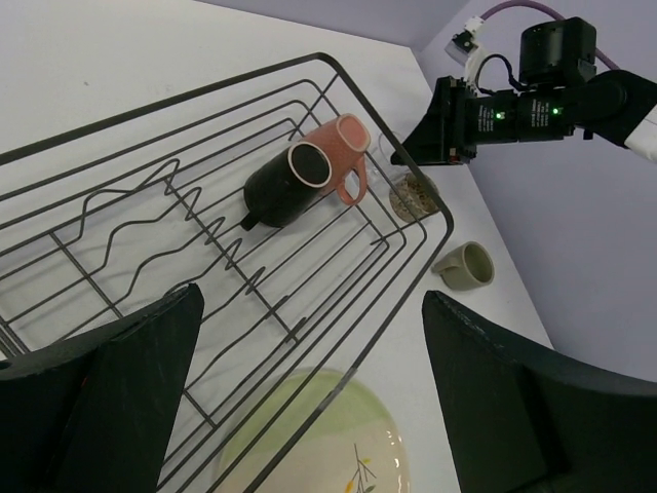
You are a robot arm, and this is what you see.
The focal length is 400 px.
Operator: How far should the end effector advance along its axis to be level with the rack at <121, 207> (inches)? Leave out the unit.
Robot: 7.2
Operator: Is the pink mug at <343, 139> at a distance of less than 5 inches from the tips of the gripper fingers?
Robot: No
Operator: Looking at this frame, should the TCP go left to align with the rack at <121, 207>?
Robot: Yes
